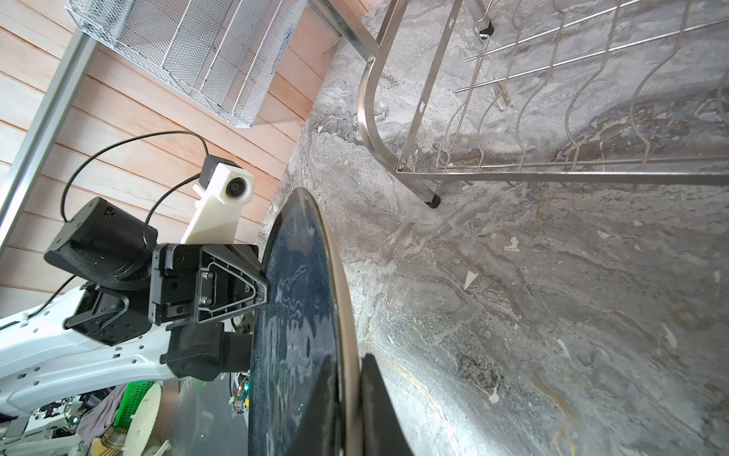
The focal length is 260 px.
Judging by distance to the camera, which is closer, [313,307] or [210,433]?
[313,307]

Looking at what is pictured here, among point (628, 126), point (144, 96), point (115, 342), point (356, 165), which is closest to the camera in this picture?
point (628, 126)

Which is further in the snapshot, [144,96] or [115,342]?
[144,96]

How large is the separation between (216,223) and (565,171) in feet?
1.062

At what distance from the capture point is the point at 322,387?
72 mm

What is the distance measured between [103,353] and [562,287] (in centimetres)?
53.8

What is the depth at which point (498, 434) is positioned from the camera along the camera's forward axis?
0.659 feet

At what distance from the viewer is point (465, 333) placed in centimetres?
24.1

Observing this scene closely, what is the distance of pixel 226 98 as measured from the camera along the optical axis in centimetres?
55.0

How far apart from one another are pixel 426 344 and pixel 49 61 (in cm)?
77.1

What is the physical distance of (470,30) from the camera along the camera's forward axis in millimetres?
364

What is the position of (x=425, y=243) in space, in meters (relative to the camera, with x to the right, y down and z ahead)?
(0.093, 0.023, 0.305)

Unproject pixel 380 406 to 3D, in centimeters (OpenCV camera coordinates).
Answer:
(0.9, 4.6, 6.8)

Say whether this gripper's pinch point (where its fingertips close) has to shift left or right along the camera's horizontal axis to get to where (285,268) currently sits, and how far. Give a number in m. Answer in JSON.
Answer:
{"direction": "left", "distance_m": 0.041}

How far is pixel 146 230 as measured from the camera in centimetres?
26.7

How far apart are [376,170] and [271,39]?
1.303 ft

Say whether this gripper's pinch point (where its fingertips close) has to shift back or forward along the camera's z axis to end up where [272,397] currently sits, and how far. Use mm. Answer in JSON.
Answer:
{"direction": "forward", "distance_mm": 62}

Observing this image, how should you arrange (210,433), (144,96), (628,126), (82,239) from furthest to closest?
1. (144,96)
2. (210,433)
3. (82,239)
4. (628,126)

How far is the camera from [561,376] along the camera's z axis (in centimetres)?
18.6

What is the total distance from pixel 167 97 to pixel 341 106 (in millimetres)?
391

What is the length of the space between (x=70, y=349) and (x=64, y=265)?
4.75 inches

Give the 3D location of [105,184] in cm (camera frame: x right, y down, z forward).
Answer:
(-52.0, -7.8, 55.0)

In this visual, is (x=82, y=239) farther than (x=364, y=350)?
No

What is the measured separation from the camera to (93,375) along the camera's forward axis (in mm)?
348

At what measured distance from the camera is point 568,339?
19.0cm

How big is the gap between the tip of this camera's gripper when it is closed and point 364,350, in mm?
243

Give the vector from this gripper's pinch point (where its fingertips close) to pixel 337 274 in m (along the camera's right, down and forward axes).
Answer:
(-0.003, -0.032, 0.002)
